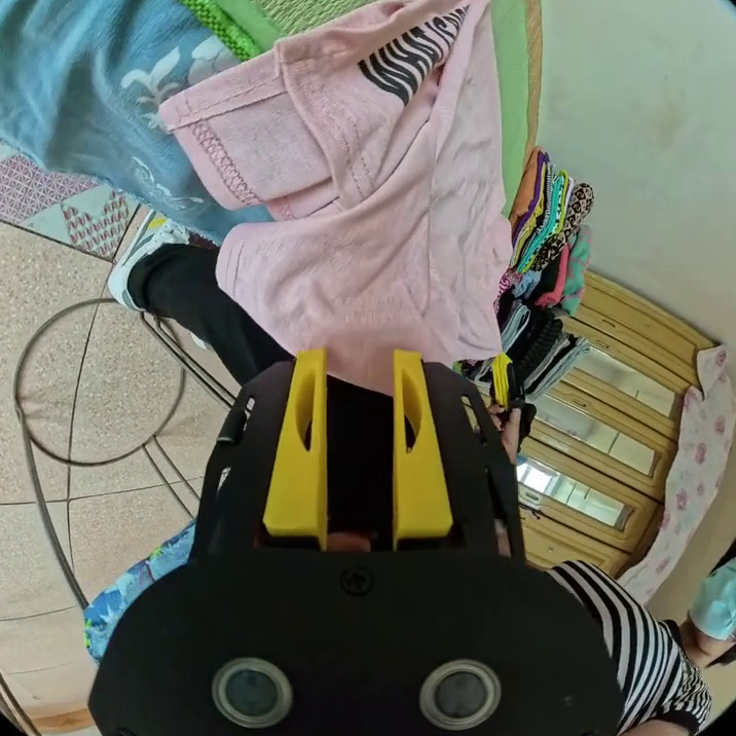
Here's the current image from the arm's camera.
Between pixel (x=591, y=179) and pixel (x=601, y=306), the one that lies farther from the camera is pixel (x=601, y=306).
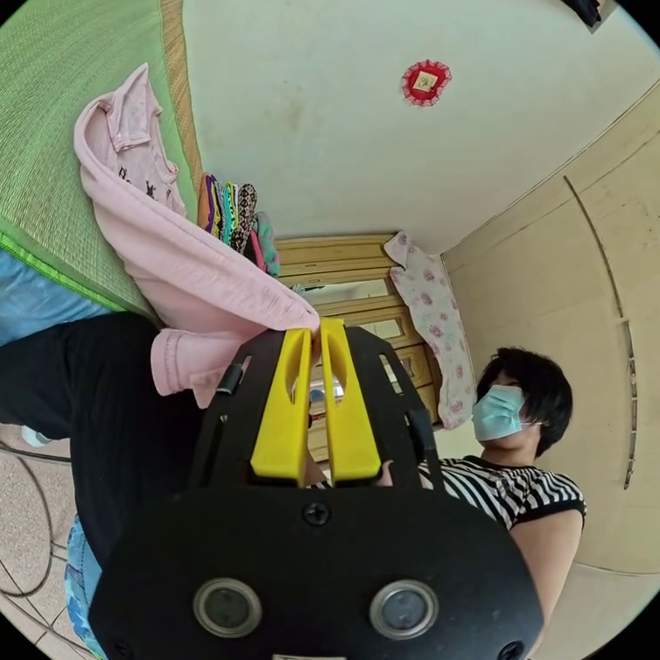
Between pixel (x=456, y=292) and pixel (x=530, y=254), the one that lies farther from the camera is pixel (x=456, y=292).
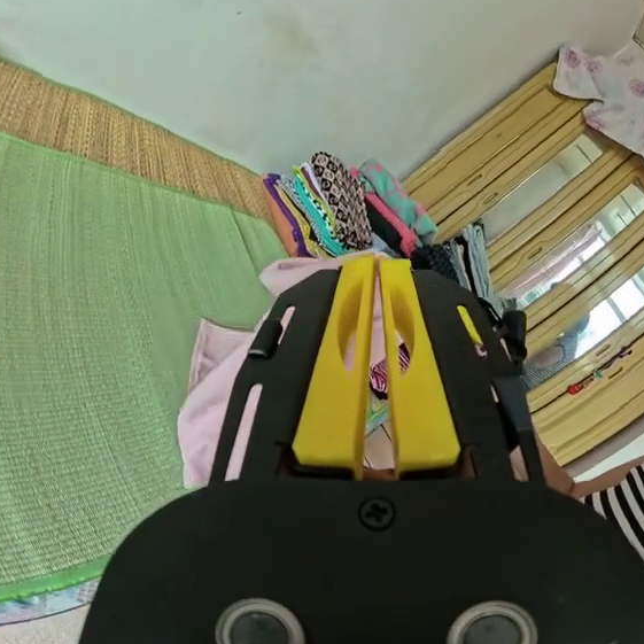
Between pixel (x=247, y=28) and pixel (x=564, y=160), the one that lies farther from the camera is pixel (x=564, y=160).
